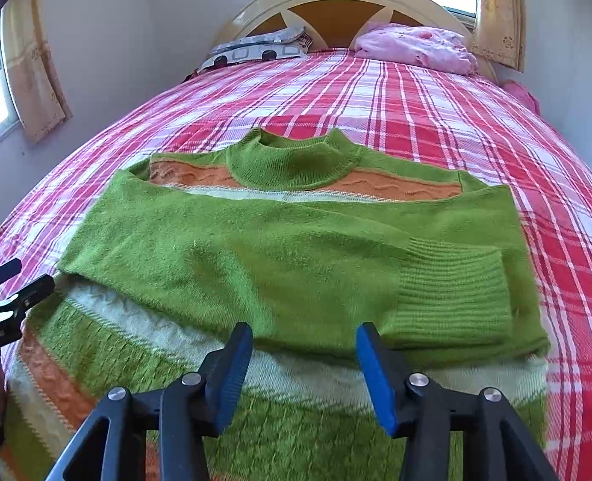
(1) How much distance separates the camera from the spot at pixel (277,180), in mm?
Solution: about 243 millimeters
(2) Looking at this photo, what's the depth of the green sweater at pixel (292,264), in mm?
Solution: about 155 millimeters
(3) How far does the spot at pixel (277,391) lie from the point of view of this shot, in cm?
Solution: about 11.2 centimeters
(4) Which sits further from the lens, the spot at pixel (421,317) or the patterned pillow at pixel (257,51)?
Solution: the patterned pillow at pixel (257,51)
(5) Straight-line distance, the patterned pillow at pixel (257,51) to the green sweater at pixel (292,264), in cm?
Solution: about 147.9 centimeters
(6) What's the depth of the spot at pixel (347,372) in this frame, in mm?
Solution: about 116 millimeters
